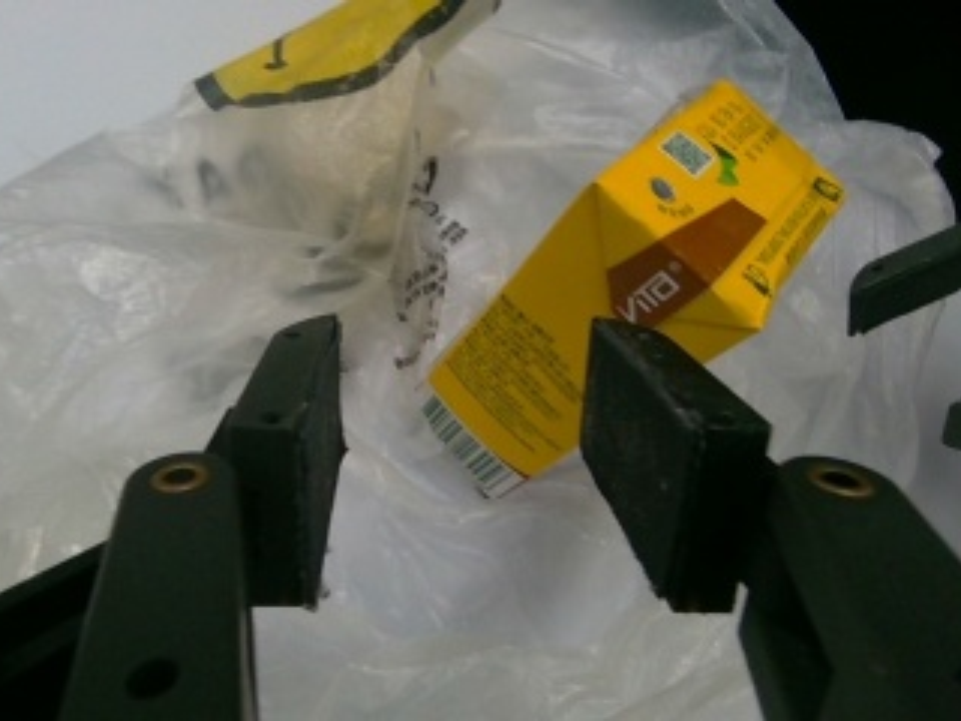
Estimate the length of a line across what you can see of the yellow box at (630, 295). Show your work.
Physical size ≈ 11.5 cm
Edge pixels: (455, 451), (798, 146)
Apparent size = √((798 − 455)² + (451 − 146)²) = 459 px
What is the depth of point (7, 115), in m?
0.215
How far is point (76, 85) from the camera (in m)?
0.229
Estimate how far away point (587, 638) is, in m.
0.190
